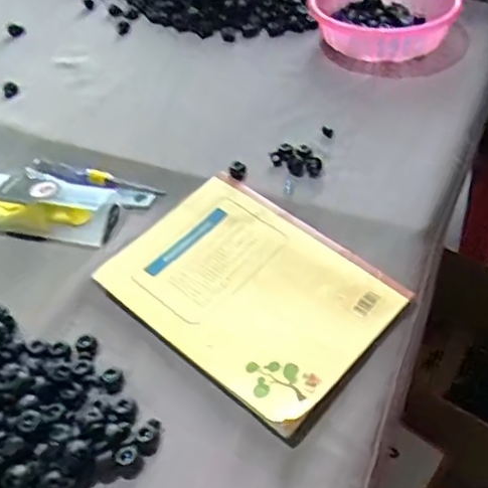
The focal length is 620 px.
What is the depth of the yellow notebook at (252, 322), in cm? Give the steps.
Edge pixels: (166, 213), (353, 369)
True span ≈ 18.6 cm
Span in pixels = √((353 - 166)² + (369 - 213)²) = 244 px
Depth = focal length × true span / span in pixels = 620 × 18.6 / 244 = 47.3 cm
